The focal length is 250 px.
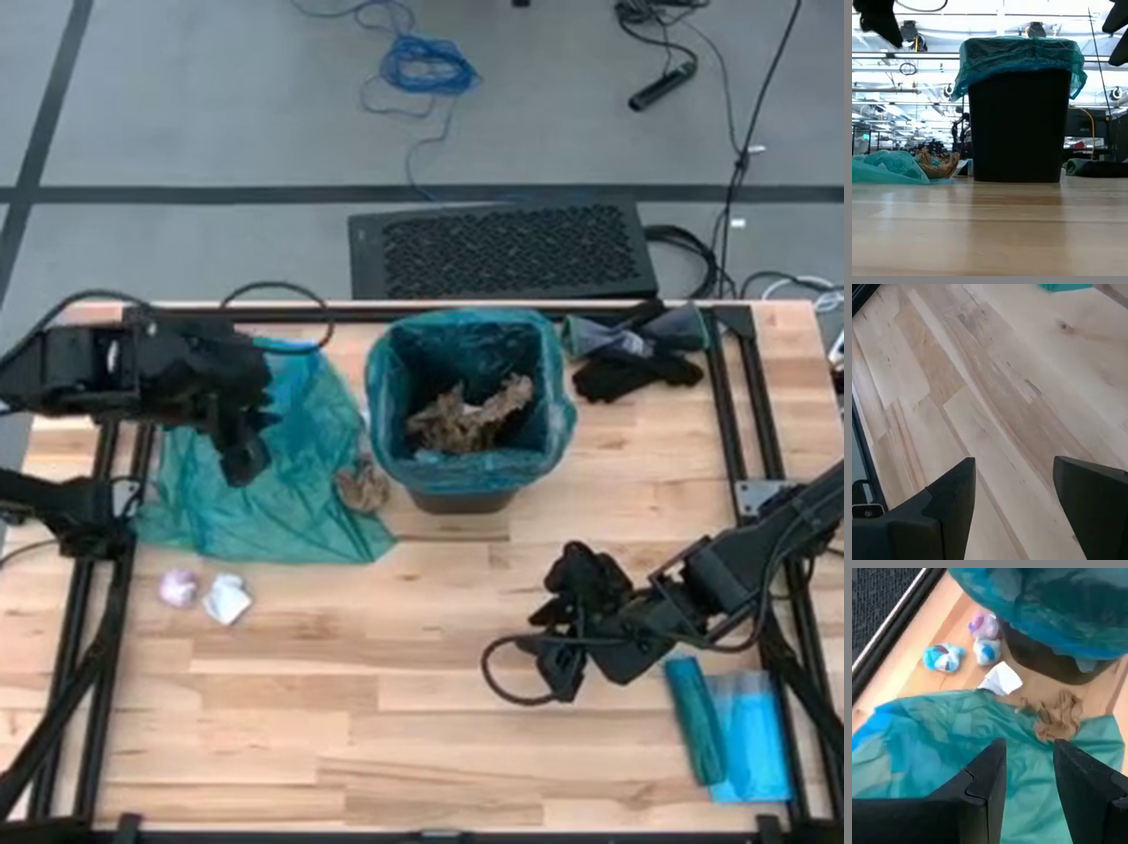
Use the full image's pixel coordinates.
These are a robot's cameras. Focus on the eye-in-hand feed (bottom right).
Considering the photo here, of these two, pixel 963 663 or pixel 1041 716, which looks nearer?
pixel 1041 716

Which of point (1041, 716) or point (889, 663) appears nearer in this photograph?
point (1041, 716)

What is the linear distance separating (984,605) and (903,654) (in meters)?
0.255

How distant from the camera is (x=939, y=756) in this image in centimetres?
34.2

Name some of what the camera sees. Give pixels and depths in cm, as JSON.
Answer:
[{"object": "brown wad", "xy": [1058, 717], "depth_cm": 33.5}]

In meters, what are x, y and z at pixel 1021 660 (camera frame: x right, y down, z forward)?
(0.048, -0.069, 0.377)

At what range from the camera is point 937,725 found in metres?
0.358

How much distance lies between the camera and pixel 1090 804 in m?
0.067

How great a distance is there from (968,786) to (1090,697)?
0.340 meters

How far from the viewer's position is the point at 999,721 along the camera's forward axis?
33.6 cm

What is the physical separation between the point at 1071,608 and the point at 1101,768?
0.458ft

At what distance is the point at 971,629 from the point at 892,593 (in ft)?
1.363

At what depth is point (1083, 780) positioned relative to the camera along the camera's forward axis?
0.235 ft

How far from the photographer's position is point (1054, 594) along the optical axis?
173 millimetres

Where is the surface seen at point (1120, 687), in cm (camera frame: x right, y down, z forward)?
(19.9, -2.9, 36.4)

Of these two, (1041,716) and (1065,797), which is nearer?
(1065,797)

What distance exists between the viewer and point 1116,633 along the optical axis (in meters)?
0.182

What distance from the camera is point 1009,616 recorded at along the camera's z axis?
200 millimetres
